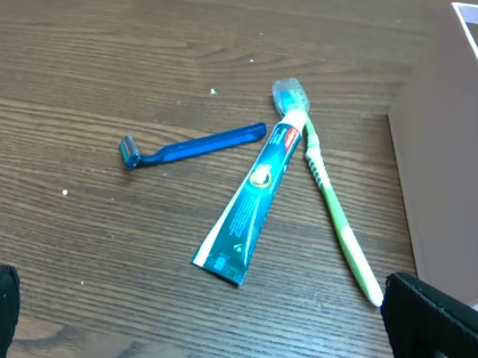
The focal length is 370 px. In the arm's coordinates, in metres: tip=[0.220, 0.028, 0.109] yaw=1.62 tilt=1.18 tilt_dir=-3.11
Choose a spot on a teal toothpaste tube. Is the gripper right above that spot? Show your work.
Teal toothpaste tube: at (224, 253)
Spot straight below the gripper: below the picture
Offset right in the picture ≈ 0.019 m
Offset up in the picture ≈ 0.065 m
Picture right, in the arm's axes = (cos(yaw), sin(yaw)) = (cos(1.62), sin(1.62)) = (-0.049, 0.999)
Picture up, in the arm's axes = (-sin(yaw), cos(yaw)) = (-0.999, -0.049)
Move = offset right × picture right + offset up × picture up = 0.019 × (-0.049, 0.999) + 0.065 × (-0.999, -0.049) = (-0.066, 0.016) m
Goal = tip + move = (0.220, 0.028) + (-0.066, 0.016) = (0.154, 0.044) m
Length of the move = √((-0.066)² + 0.016²) = 0.068 m
Lined up (within 0.02 m)? 0.068 ≥ 0.02, so no
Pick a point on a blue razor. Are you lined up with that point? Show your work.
Blue razor: at (194, 147)
Spot straight below the gripper: below the picture
Offset right in the picture ≈ -0.002 m
Offset up in the picture ≈ 0.152 m
Picture right, in the arm's axes = (cos(yaw), sin(yaw)) = (cos(1.62), sin(1.62)) = (-0.049, 0.999)
Picture up, in the arm's axes = (-sin(yaw), cos(yaw)) = (-0.999, -0.049)
Move = offset right × picture right + offset up × picture up = -0.002 × (-0.049, 0.999) + 0.152 × (-0.999, -0.049) = (-0.152, -0.009) m
Goal = tip + move = (0.220, 0.028) + (-0.152, -0.009) = (0.068, 0.019) m
Length of the move = √((-0.152)² + (-0.009)²) = 0.152 m
Lined up (within 0.02 m)? 0.152 ≥ 0.02, so no
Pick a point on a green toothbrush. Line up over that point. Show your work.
Green toothbrush: at (290, 96)
Spot straight below the gripper: below the picture
Offset right in the picture ≈ 0.077 m
Offset up in the picture ≈ 0.204 m
Picture right, in the arm's axes = (cos(yaw), sin(yaw)) = (cos(1.62), sin(1.62)) = (-0.049, 0.999)
Picture up, in the arm's axes = (-sin(yaw), cos(yaw)) = (-0.999, -0.049)
Move = offset right × picture right + offset up × picture up = 0.077 × (-0.049, 0.999) + 0.204 × (-0.999, -0.049) = (-0.208, 0.067) m
Goal = tip + move = (0.220, 0.028) + (-0.208, 0.067) = (0.012, 0.095) m
Length of the move = √((-0.208)² + 0.067²) = 0.219 m
Already lined up (within 0.02 m)? 0.219 ≥ 0.02, so no
